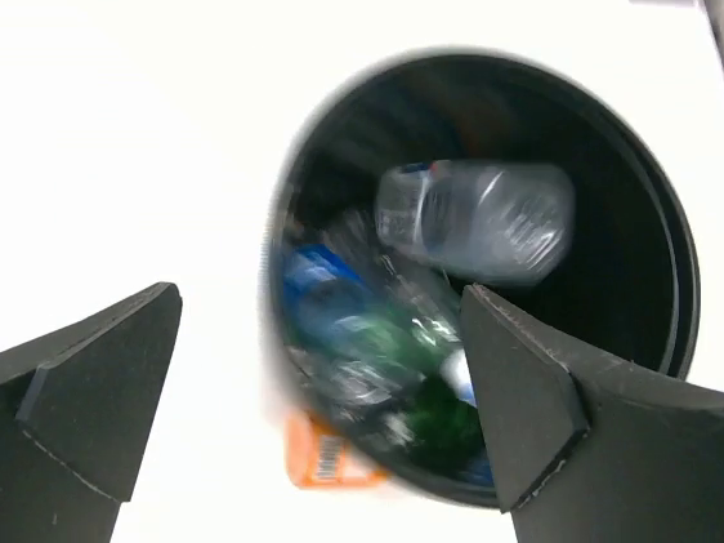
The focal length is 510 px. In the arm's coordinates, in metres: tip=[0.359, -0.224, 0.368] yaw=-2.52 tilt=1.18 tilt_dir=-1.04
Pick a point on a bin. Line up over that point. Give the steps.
Bin: at (624, 292)
Spot straight below the gripper: (280, 328)
Offset right in the image ≈ 0.211 m
Offset up in the image ≈ 0.031 m
Image right, in the arm's axes = (cos(yaw), sin(yaw)) = (cos(-2.52), sin(-2.52)) = (-0.813, -0.582)
Image up, in the arm's axes = (-sin(yaw), cos(yaw)) = (0.582, -0.813)
Move = offset right * image right + offset up * image up = 0.211 * (-0.813, -0.582) + 0.031 * (0.582, -0.813) = (-0.154, -0.148) m
New position = tip + move = (0.359, -0.224) + (-0.154, -0.148) = (0.205, -0.372) m
Length of the move = sqrt((-0.154)^2 + (-0.148)^2) = 0.214 m
Lined up to begin with (within 0.02 m)? 0.214 >= 0.02, so no
